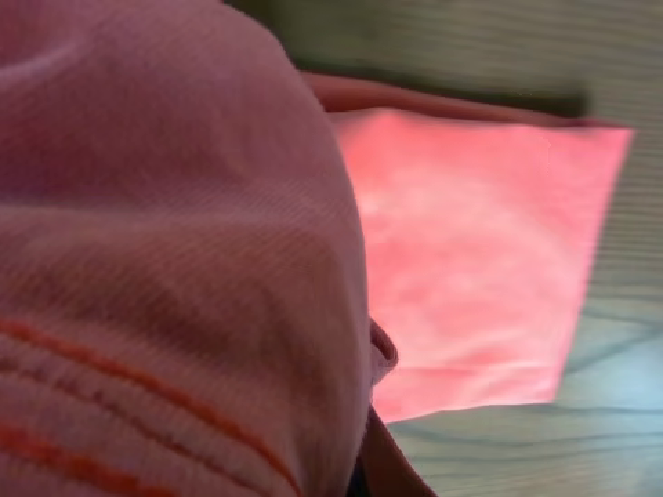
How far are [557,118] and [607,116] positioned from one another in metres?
0.032

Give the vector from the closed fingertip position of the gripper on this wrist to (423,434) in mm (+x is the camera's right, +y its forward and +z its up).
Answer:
(58, 167, -74)

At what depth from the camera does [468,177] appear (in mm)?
216

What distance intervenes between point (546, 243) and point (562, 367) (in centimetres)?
8.9

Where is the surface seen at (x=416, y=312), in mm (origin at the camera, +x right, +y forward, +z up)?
(40, 214, -30)

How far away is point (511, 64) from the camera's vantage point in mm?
217

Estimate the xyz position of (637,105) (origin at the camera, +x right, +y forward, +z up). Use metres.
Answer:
(0.164, 0.244, 0.077)

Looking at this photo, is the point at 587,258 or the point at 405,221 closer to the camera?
the point at 405,221

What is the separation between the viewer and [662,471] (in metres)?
0.337

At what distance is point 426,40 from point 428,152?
0.050 m

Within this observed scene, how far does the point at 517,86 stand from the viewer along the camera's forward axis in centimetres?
22.1

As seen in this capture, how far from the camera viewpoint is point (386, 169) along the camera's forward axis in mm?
197

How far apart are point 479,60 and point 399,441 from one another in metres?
0.207

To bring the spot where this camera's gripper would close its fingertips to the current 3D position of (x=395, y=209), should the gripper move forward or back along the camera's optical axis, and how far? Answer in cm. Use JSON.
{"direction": "forward", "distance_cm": 10.5}

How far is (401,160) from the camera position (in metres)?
0.199

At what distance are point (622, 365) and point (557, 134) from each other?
6.54 inches

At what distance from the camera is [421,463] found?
268mm

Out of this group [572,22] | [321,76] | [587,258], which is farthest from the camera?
[587,258]

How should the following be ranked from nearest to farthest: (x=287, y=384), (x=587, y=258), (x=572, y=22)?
(x=287, y=384), (x=572, y=22), (x=587, y=258)

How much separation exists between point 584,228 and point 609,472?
19.1 centimetres

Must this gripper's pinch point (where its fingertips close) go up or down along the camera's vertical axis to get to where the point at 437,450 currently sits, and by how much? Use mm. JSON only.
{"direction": "down", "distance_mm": 87}

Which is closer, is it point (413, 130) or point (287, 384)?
point (287, 384)

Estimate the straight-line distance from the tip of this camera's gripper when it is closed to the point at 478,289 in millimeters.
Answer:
148

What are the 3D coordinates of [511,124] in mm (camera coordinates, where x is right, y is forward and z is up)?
(88, 221, 60)

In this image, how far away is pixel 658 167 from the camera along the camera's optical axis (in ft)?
0.852

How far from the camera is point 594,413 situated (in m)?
0.300

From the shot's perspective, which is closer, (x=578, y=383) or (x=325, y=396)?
(x=325, y=396)
